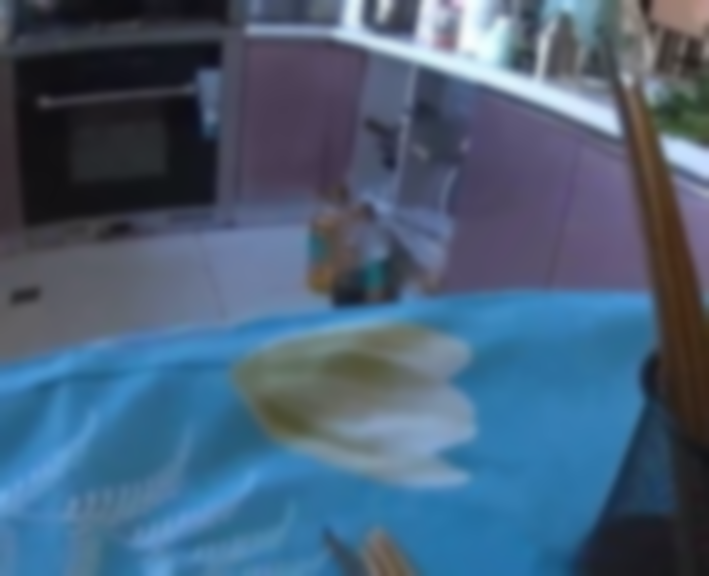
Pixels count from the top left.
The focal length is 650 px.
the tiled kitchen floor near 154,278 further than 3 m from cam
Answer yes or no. No
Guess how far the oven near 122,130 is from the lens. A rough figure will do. 2.2 m
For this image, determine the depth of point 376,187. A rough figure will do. 2.1 m
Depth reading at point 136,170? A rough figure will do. 2.3 m
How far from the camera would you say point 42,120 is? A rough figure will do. 2.1 m
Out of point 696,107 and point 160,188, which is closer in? Point 696,107
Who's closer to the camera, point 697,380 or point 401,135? Point 697,380
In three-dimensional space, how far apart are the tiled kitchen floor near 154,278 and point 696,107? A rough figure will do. 1.7 m
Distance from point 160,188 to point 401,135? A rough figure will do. 1.0 m
